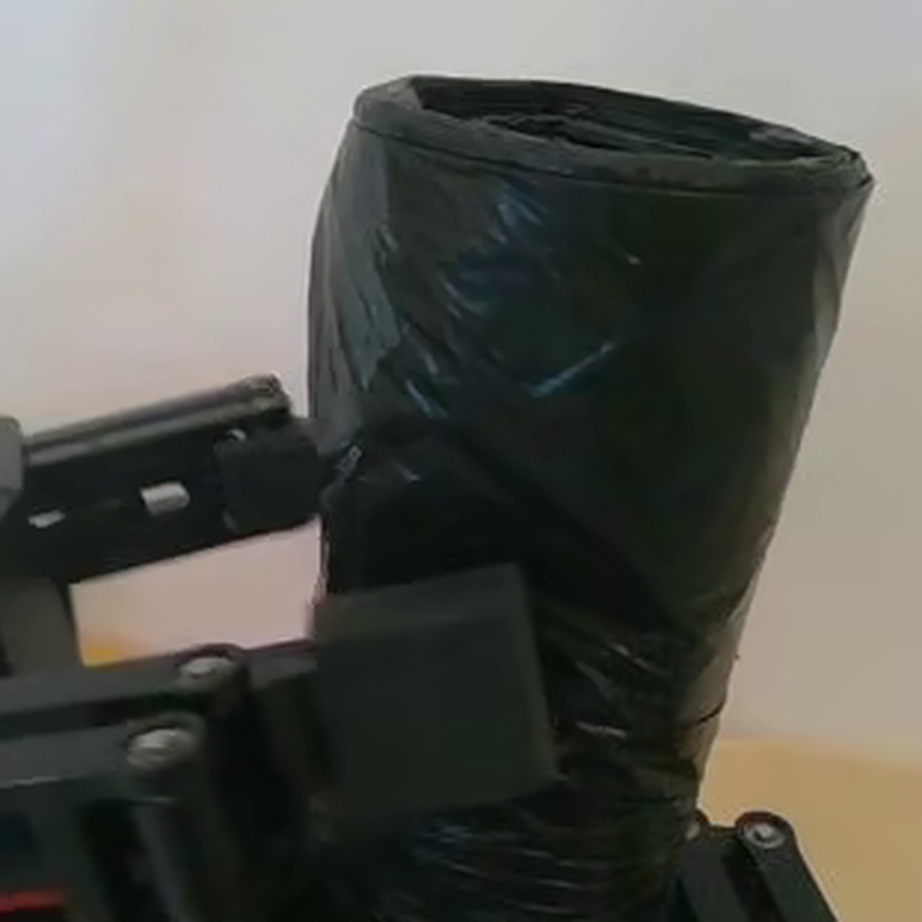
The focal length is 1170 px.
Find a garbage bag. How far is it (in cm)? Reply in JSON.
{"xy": [573, 312], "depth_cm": 8.9}
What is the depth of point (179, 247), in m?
0.364
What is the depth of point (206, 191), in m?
0.351
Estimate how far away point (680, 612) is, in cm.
10.9
